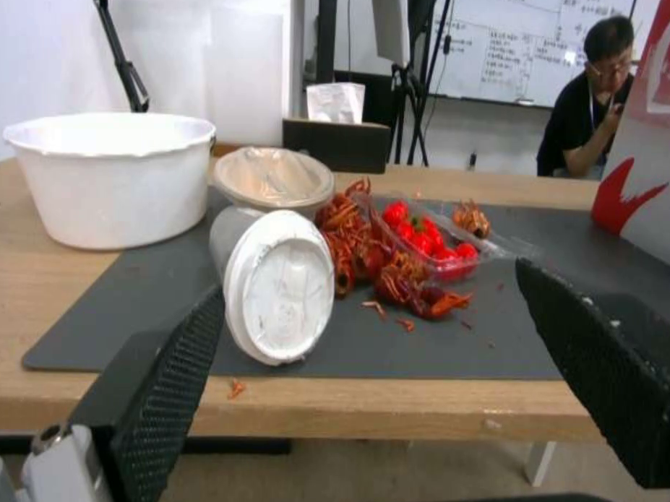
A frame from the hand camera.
Operator: What is the distance between the camera and the spot at pixel (535, 475) in meters? Use a full sentence.
Robot: The camera's distance to the spot at pixel (535, 475) comes out to 1.126 m.
Operator: What distance is the spot at pixel (207, 225) from the camera at in meters? Use a full sentence.
Robot: From the lens, the spot at pixel (207, 225) is about 0.483 m away.
Operator: Need to know if the spot at pixel (617, 94) is further from the camera than the spot at pixel (76, 16). Reply YES or NO.
Robot: YES
